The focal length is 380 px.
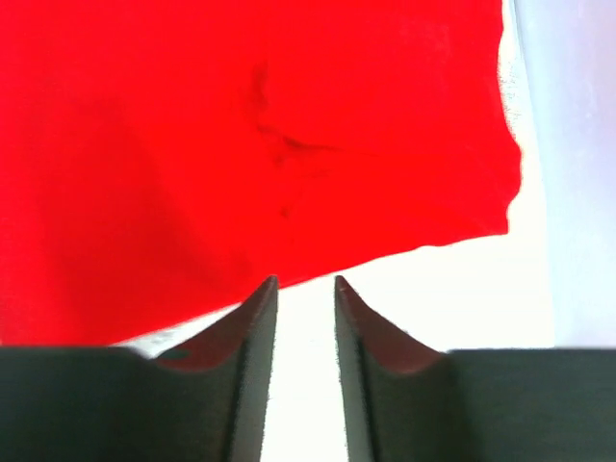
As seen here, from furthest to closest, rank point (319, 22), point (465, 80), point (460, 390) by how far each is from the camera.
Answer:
point (465, 80) → point (319, 22) → point (460, 390)

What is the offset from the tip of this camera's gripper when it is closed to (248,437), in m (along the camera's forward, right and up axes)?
(-0.073, -0.011, -0.022)

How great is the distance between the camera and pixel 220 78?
9.65 inches

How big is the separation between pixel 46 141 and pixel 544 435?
0.845ft

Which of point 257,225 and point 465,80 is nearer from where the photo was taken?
point 257,225

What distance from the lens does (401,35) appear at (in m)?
0.291

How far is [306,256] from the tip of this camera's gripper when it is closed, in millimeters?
132

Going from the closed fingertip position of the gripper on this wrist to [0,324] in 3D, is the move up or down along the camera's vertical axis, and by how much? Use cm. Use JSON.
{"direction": "down", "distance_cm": 3.0}

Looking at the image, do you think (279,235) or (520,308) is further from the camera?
(520,308)

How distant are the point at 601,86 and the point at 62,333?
0.455 m

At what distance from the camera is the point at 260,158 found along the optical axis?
25.9 cm

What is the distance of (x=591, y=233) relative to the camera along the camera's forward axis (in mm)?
368

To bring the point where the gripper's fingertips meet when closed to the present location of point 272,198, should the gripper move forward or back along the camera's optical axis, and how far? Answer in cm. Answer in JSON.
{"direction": "forward", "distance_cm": 11.7}

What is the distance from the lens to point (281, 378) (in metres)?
0.288

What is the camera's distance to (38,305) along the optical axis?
0.695 ft

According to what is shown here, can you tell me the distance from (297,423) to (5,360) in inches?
11.69

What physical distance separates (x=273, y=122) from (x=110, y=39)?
0.355ft

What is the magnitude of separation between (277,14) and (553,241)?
1.166ft

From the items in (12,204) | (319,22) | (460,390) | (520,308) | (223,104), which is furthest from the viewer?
(520,308)

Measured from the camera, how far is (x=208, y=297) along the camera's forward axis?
25.2 centimetres

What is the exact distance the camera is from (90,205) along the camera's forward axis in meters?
0.224

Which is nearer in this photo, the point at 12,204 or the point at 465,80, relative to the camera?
the point at 12,204

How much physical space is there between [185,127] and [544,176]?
13.94 inches

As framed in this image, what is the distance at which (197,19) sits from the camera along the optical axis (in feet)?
0.776

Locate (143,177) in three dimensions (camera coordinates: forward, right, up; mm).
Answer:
(234, -102, 36)

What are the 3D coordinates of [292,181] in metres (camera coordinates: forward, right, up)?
(0.269, -0.012, 0.038)

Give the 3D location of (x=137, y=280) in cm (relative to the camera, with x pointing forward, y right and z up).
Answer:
(23.3, -10.6, -2.8)
